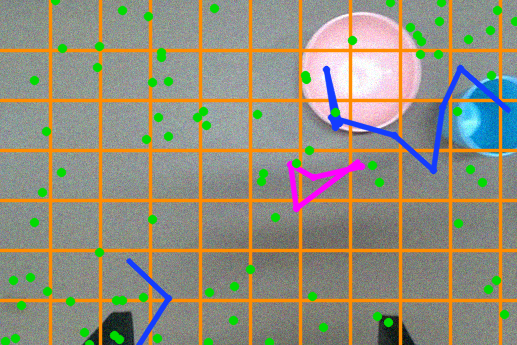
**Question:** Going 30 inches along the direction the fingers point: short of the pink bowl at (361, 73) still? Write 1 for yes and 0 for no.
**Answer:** 0

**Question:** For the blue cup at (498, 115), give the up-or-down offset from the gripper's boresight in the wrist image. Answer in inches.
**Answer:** 3.4 inches up

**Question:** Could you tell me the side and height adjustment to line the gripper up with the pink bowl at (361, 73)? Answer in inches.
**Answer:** 4.2 inches right, then 5.6 inches up

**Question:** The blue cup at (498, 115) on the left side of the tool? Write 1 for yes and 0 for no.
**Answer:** 0

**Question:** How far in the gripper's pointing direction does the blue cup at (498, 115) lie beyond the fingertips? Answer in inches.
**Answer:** ~13.4 inches

